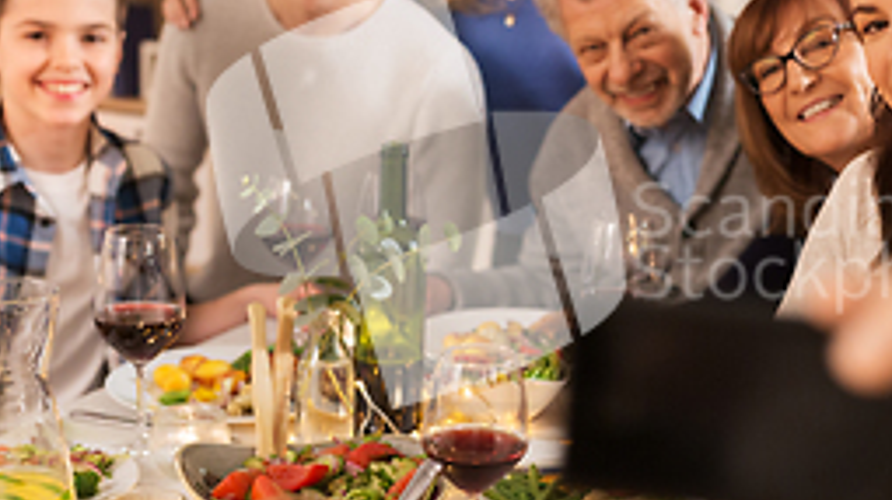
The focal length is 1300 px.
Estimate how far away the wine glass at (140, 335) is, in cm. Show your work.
Endpoints: (144, 224), (144, 454)
Physical size ~ 24.9 cm
Size in pixels = 454 - 224 = 230 px
Distance from the camera = focal length * physical size / size in pixels = 1300 * 24.9 / 230 = 140.7 cm
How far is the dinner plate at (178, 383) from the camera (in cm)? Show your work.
Endpoints: (105, 381), (249, 394)
Physical size ~ 18.2 cm
Size in pixels = sqrt((249 - 105)**2 + (394 - 381)**2) = 145 px
Distance from the camera = focal length * physical size / size in pixels = 1300 * 18.2 / 145 = 163.2 cm
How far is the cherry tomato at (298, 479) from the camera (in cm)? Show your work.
Endpoints: (268, 474), (328, 471)
Physical size ~ 5.8 cm
Size in pixels = sqrt((328 - 268)**2 + (474 - 471)**2) = 60 px
Distance from the camera = focal length * physical size / size in pixels = 1300 * 5.8 / 60 = 125.7 cm
